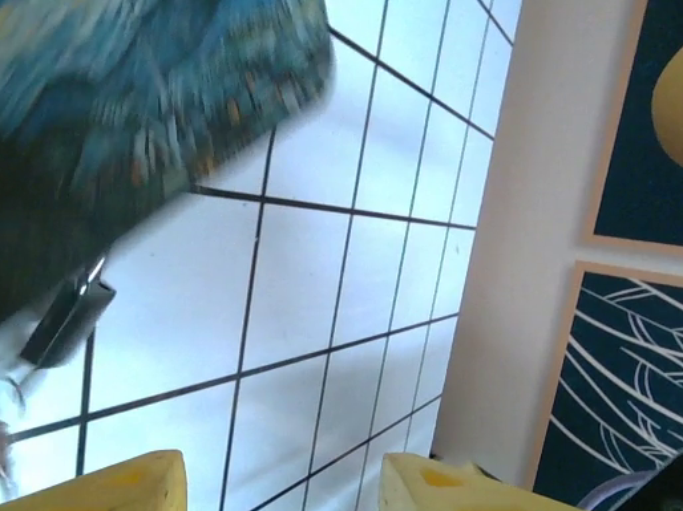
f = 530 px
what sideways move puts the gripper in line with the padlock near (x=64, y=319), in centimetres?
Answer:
8.0 to the left
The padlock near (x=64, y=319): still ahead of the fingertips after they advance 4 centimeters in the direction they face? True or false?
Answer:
true
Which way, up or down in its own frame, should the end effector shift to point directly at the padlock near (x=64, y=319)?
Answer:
down
